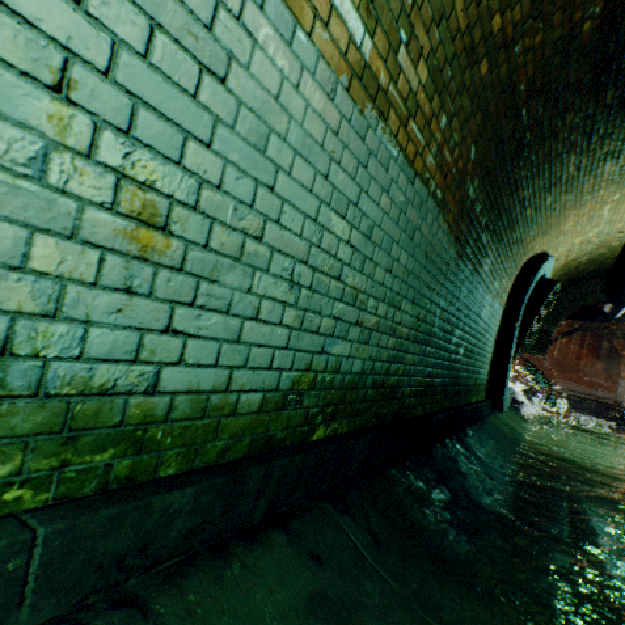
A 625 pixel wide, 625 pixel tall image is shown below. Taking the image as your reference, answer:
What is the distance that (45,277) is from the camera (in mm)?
980

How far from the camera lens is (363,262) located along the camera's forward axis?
2.28 m

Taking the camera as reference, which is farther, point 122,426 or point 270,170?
point 270,170

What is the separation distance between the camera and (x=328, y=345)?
2.11 m

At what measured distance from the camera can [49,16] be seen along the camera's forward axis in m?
0.92

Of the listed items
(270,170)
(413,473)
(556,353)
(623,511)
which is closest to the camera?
(270,170)

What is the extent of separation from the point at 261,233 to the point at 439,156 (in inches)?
73.9

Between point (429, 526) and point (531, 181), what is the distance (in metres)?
4.51

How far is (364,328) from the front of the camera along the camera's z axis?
2444mm

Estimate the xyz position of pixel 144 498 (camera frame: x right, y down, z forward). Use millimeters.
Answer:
(-465, 524, 1173)

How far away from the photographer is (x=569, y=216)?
7276mm

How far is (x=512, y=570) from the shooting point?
227 cm

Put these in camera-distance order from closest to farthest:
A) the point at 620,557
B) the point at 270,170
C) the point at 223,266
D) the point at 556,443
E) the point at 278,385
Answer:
the point at 223,266 < the point at 270,170 < the point at 278,385 < the point at 620,557 < the point at 556,443

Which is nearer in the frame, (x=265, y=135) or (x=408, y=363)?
(x=265, y=135)

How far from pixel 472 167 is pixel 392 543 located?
118 inches

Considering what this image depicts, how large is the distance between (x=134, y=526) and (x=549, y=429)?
37.3 ft

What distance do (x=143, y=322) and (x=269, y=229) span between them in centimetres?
59

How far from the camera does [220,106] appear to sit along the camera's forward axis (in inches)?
51.4

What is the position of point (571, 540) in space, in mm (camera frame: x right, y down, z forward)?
(2010, 1766, 2963)

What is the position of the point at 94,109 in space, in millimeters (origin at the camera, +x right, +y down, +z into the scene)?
(-479, -447, 1018)

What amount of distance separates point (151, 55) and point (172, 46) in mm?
73

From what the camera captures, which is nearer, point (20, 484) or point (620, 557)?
point (20, 484)

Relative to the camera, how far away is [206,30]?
1.22 meters
